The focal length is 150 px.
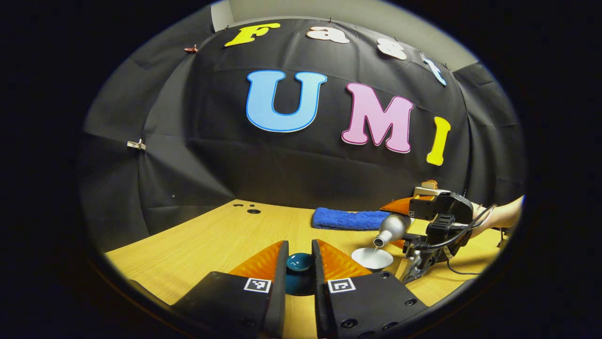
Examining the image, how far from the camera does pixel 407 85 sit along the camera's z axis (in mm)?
505

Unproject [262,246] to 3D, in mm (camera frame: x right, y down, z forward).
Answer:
(-85, 187, 295)

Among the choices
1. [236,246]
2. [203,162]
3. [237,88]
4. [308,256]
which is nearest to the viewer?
[308,256]

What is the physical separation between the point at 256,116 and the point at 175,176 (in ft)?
1.473

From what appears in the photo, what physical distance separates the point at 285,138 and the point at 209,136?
323mm

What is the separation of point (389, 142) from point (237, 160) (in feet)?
2.146

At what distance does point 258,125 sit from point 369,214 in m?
0.596

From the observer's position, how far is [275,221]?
46.7 centimetres

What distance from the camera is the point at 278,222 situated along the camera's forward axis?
46.1 centimetres

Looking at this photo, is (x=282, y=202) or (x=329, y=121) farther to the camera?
(x=282, y=202)

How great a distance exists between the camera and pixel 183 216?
0.510 metres

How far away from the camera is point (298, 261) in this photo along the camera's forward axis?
10.8 centimetres

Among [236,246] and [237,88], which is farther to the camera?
[237,88]

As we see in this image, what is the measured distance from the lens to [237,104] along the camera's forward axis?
1.684ft

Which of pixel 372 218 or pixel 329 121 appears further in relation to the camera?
pixel 329 121

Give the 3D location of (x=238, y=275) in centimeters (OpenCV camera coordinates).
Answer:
(-4.0, 7.4, 7.0)

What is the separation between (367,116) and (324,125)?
7.58 inches

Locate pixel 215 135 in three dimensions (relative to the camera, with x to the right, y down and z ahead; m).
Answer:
(-0.354, -0.178, 0.538)

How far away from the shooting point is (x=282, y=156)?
58.6cm

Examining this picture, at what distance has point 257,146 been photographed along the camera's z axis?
57.2cm

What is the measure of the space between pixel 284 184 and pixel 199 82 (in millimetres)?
674

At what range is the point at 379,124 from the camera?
547 mm

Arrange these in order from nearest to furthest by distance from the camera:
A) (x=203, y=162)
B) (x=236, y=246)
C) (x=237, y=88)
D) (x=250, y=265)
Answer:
(x=250, y=265)
(x=236, y=246)
(x=237, y=88)
(x=203, y=162)
